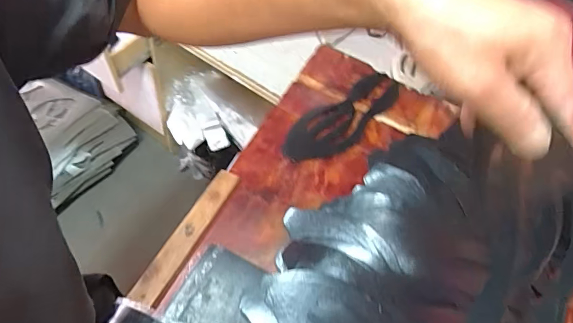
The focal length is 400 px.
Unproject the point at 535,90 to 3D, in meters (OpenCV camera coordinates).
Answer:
(0.144, -0.041, 0.229)

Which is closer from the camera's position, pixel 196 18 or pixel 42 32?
pixel 42 32

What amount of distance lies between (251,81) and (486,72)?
28.44 inches

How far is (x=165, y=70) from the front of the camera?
47.49 inches

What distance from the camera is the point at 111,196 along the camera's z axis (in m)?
1.50

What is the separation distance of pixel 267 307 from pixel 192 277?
111mm

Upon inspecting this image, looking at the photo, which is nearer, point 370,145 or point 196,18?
point 196,18

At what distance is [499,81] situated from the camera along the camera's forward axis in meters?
0.22

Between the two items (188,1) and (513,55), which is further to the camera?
(188,1)

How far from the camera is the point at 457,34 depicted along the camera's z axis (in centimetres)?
21.7

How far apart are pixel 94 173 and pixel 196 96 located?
1.604ft

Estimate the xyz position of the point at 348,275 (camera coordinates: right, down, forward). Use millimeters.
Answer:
(81, 149, 516)

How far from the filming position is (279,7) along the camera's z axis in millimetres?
273

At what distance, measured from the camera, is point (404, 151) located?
2.135 ft

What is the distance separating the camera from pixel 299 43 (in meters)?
0.98

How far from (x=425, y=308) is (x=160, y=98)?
1.05m

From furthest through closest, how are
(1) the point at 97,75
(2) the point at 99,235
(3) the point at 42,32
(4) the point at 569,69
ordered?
1. (2) the point at 99,235
2. (1) the point at 97,75
3. (3) the point at 42,32
4. (4) the point at 569,69

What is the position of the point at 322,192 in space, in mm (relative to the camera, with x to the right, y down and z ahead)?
(57, 49, 630)

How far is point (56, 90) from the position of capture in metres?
1.44

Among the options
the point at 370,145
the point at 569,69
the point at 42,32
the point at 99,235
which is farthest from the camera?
the point at 99,235

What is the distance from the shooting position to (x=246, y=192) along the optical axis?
62.0cm

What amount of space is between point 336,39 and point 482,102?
820 mm

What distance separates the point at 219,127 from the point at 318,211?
0.75 m
